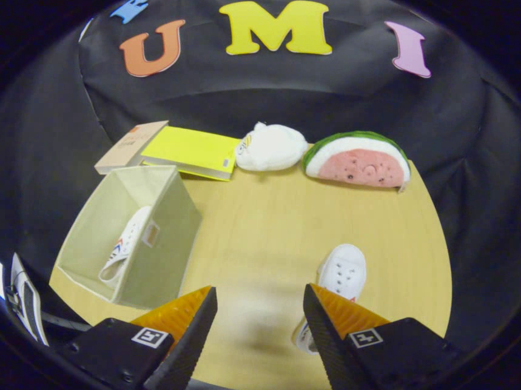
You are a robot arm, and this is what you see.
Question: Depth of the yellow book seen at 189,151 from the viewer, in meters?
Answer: About 0.496 meters.

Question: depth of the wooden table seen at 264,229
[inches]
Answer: Looks like 16.3 inches.

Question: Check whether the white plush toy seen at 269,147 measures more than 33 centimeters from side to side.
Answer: No.

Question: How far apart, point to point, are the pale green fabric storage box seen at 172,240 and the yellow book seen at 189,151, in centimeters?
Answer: roughly 31.5 centimeters

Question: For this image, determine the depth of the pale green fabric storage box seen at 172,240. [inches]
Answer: Approximately 12.1 inches.

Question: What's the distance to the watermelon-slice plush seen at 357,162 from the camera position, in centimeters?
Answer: The watermelon-slice plush seen at 357,162 sits about 40.7 centimeters away.

